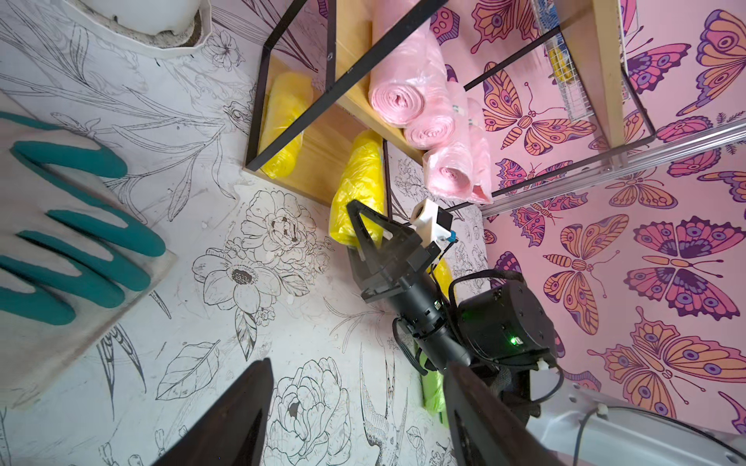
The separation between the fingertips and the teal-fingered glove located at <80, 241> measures 22 cm.
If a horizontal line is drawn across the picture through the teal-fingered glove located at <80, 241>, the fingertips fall below it.
